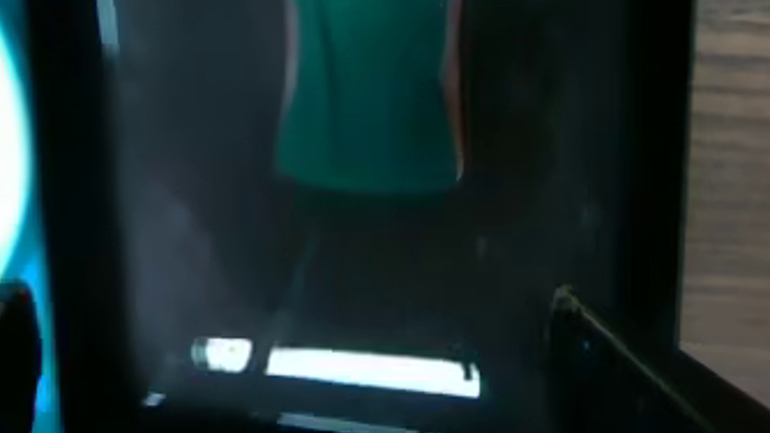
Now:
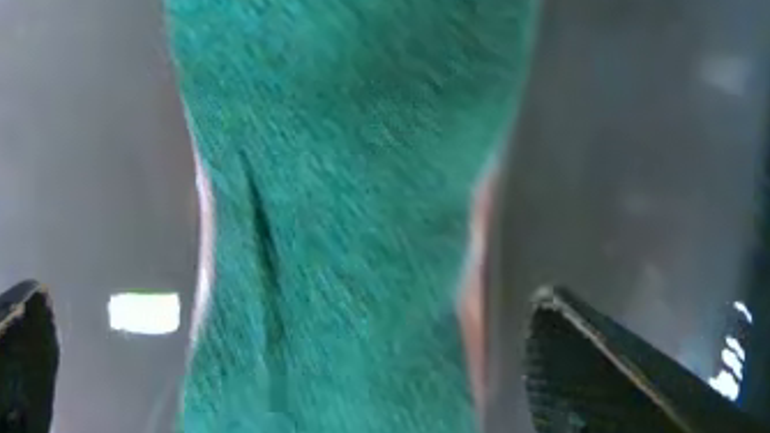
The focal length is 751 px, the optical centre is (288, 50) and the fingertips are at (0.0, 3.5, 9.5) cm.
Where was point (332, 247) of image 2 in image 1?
[366, 38]
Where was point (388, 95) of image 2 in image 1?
out of view
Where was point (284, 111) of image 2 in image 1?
out of view
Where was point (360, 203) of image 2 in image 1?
[381, 10]
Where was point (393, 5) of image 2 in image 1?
out of view
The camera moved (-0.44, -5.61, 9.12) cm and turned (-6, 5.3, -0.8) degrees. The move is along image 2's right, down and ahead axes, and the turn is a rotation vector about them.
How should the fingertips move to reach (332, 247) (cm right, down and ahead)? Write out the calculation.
Same point in image 1: (366, 38)
Lens distortion: small
With the camera's turn undone = (366, 38) rotated by (6, -5.3, 0.8) degrees = (297, -40)
Disparity in y = -40 - 247 = -287 px
Pixels from centre = -40 - 50 = -90 px
Depth = (focal length × move down - pixels from centre × move ahead) / disparity = (751 × (-5.61) - (-90) × 9.12) / (-287) = (-4213.11 - (-820.8)) / (-287) = -3392.31 / (-287) = 11.8 cm
Right of the camera = (x - centre x) × depth / focal length = (332 - 288) × 11.8 / 751 = 0.7 cm
Down from the camera = (y - centre y) × depth / focal length = (247 - 50) × 11.8 / 751 = 3.1 cm
Offset = (right, down, depth) - fingertips = (0.7, 3.1, 11.8) - (0.0, 3.5, 9.5) = (0.7, -0.4, 2.3) cm
Is that point where the fingertips would close? no
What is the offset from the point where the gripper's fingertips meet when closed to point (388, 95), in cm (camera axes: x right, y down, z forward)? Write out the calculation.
Same point in image 1: out of view, so can't triangulate
Depth ≈ 10.9 cm
Right of the camera = (x - centre x) × depth / focal length = (388 - 288) × 10.9 / 751 = 1.5 cm
Down from the camera = (y - centre y) × depth / focal length = (95 - 50) × 10.9 / 751 = 0.7 cm
Offset = (right, down, depth) - fingertips = (1.5, 0.7, 10.9) - (0.0, 3.5, 9.5) = (1.5, -2.8, 1.4) cm
Is that point where the fingertips would close? no
